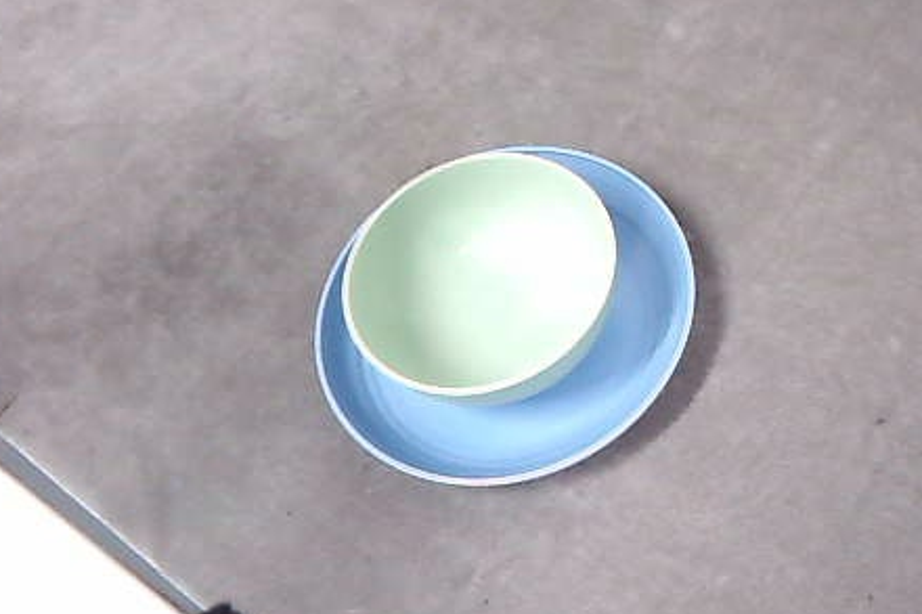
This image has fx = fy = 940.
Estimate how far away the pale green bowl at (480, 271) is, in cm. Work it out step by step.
True size ≈ 13.0 cm
Edge pixels: (350, 253), (608, 296)
Apparent size = √((608 - 350)² + (296 - 253)²) = 262 px
Distance from the camera = focal length × true size / apparent size = 940 × 13.0 / 262 = 46.6 cm
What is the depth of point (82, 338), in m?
0.555
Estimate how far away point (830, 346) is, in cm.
46.5
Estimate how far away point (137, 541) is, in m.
0.492
